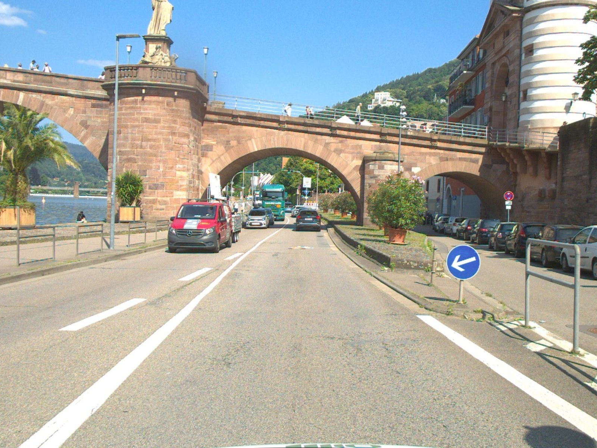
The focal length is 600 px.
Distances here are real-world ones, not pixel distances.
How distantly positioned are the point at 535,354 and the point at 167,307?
586cm

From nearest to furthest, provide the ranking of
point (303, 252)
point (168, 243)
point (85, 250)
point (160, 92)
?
point (85, 250) < point (303, 252) < point (168, 243) < point (160, 92)

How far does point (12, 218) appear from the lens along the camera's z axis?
26515 millimetres

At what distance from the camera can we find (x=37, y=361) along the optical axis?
6.28 m

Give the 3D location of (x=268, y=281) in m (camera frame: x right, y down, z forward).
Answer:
(-0.69, 1.28, 14.04)

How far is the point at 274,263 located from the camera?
1856 centimetres

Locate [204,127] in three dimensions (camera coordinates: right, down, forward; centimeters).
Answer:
(-674, -660, 4318)

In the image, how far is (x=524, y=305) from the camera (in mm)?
11216

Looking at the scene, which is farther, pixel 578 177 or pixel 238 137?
pixel 238 137

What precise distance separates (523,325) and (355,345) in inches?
127

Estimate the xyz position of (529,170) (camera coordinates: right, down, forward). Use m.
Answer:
(15.31, -3.40, 39.90)

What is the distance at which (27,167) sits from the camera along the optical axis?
27262 mm

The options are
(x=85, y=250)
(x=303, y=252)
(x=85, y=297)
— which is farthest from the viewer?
(x=303, y=252)

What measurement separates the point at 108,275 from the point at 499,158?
33.8 metres

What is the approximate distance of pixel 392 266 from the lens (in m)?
16.3

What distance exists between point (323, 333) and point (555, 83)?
36.4m

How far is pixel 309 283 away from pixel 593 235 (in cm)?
901

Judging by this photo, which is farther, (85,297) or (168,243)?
(168,243)

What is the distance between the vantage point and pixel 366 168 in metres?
42.1

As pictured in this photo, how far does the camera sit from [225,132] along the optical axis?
4316 centimetres

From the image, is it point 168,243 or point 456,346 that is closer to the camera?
point 456,346

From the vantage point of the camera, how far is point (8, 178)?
87.9 feet

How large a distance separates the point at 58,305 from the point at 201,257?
10422 mm
